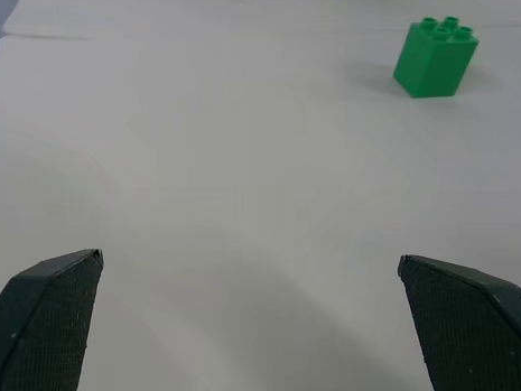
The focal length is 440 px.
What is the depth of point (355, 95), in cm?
26.4
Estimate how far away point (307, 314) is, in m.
0.15
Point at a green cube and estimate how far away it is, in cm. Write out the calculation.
Position in the image: (435, 56)
Endpoints: (416, 96), (452, 16)
Size in pixels = sqrt((452 - 416)^2 + (96 - 16)^2) = 88 px
True size ≈ 5.0 cm
Depth = focal length * true size / size in pixels = 440 * 5.0 / 88 = 25.0 cm
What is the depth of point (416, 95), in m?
0.27
